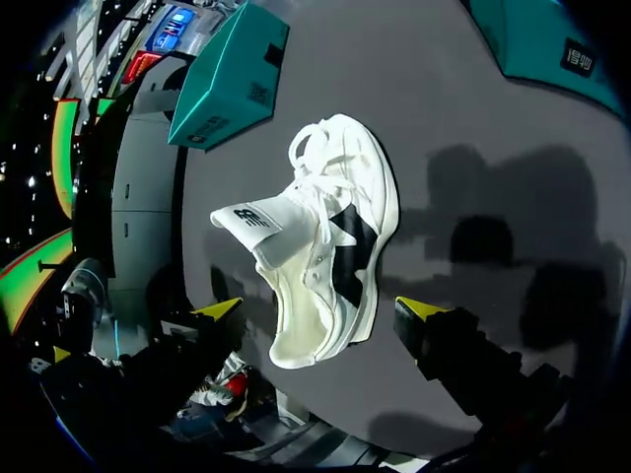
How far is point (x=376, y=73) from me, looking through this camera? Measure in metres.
0.229 metres
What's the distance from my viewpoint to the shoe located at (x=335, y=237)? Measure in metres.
0.184 metres
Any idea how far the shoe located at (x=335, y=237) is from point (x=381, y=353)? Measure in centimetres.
18.2 centimetres
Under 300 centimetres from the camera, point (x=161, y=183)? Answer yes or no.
yes
